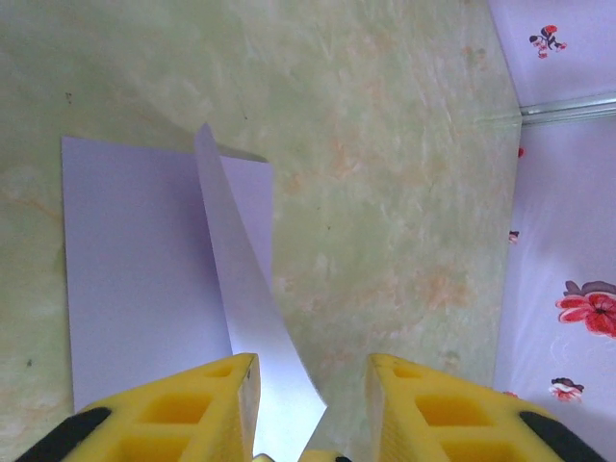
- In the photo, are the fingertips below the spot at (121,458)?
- no
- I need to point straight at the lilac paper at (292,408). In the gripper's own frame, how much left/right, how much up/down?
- 7 mm to the left; 51 mm down
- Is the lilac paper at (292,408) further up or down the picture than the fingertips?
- down
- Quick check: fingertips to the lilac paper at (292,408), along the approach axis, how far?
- 19 mm
